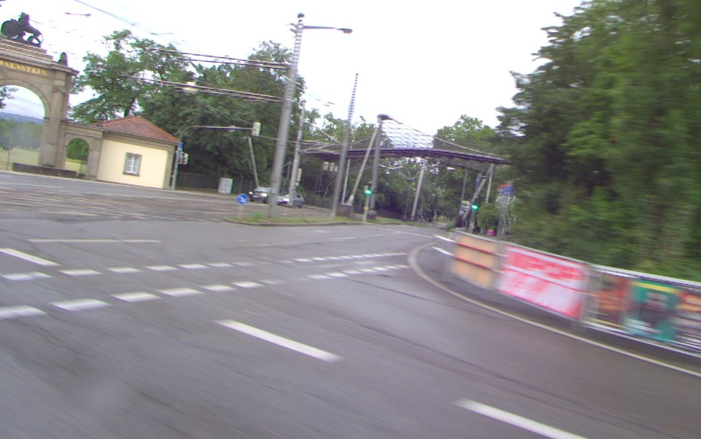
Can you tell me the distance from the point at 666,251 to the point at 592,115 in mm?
8194

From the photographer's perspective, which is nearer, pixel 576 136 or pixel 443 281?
pixel 443 281

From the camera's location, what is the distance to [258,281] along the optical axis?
29.9ft

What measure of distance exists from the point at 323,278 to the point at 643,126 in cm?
909

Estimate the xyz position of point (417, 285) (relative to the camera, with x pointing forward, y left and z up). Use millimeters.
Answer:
(10955, -1427, -1327)

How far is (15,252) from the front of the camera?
889 centimetres

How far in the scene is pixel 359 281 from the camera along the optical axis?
414 inches

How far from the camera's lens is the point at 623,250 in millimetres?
14583

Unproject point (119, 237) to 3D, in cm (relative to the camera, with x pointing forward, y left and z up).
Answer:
(1238, 513, -39)

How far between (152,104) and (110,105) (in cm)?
1045

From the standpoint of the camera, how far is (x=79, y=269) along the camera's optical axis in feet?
26.6

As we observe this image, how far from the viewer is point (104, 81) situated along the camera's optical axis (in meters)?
65.1

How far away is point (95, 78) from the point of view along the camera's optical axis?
201 feet

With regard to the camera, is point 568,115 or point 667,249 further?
point 568,115

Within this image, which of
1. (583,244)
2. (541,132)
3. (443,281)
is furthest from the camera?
(541,132)

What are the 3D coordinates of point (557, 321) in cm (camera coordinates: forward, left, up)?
(863, -353, -167)

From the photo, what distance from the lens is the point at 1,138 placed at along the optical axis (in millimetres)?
40889

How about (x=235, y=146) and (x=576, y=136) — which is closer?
(x=576, y=136)

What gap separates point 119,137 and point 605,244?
40.7m

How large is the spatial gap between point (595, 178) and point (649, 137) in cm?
701

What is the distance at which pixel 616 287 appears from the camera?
24.8 feet

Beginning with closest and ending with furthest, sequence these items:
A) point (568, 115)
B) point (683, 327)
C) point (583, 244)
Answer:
point (683, 327) < point (583, 244) < point (568, 115)

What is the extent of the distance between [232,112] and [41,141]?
15.4 metres
